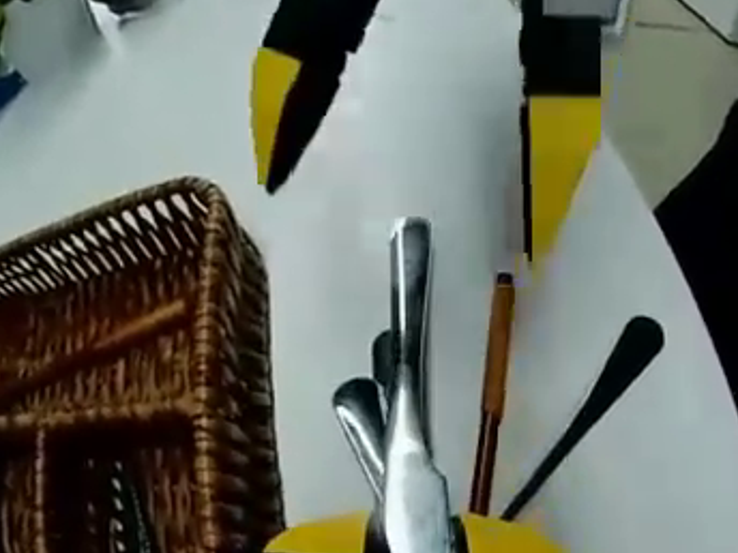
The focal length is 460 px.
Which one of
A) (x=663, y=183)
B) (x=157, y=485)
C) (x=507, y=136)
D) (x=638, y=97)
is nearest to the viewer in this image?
(x=157, y=485)

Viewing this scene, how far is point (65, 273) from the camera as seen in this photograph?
0.707ft

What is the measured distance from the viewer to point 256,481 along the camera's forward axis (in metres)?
0.143

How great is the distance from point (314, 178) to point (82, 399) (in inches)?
6.63

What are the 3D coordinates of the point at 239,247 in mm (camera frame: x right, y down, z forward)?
(-53, -12, 179)

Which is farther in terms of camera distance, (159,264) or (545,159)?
(159,264)

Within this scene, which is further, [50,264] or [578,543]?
[50,264]

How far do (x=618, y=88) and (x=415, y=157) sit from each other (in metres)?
1.449

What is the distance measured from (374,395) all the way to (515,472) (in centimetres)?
6.2

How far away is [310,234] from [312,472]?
11.2cm

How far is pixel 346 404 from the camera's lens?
0.172 m

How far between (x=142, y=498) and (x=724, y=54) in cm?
230.2

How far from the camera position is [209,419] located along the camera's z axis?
0.414ft

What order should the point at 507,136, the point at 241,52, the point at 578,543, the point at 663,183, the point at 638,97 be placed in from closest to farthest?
the point at 578,543, the point at 507,136, the point at 241,52, the point at 663,183, the point at 638,97

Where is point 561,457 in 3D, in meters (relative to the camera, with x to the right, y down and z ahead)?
(0.071, 0.068, 0.149)

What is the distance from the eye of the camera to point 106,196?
10.68 inches

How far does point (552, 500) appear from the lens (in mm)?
142

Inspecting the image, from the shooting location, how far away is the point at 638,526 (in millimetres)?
129

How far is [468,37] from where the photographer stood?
297 millimetres

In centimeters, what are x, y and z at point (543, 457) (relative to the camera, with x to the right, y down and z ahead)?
(6.5, 6.8, 15.1)

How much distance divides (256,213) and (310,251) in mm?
43

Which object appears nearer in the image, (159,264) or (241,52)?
(159,264)

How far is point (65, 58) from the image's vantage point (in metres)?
0.452
